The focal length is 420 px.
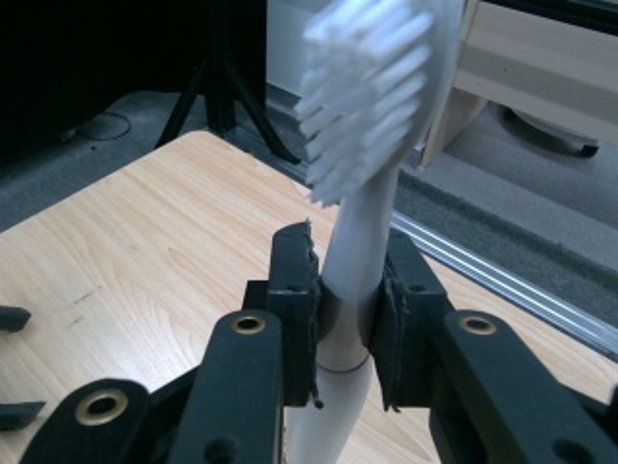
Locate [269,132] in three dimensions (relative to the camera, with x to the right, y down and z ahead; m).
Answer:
(-0.140, -0.352, 1.481)

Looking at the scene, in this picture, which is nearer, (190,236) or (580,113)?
(190,236)

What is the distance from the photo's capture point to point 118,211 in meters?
0.490

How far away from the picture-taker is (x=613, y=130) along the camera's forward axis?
1112mm

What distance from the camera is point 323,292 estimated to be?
0.289 feet

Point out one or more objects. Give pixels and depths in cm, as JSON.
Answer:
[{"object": "toothbrush", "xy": [362, 221], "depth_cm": 7.7}]

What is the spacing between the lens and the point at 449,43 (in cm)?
6.1

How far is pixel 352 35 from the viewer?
2.27 inches

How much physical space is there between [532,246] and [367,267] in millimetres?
1387

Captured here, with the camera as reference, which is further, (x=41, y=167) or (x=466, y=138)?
(x=466, y=138)

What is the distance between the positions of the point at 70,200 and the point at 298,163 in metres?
1.094

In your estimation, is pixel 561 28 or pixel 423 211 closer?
pixel 561 28

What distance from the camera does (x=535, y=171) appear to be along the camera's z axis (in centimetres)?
155.0

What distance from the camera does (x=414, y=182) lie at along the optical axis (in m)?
1.479

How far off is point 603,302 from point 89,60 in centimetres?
175.0

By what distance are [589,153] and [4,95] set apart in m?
2.056

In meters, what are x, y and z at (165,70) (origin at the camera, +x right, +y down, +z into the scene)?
(-0.575, -0.645, 1.659)

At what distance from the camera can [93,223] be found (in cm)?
47.5
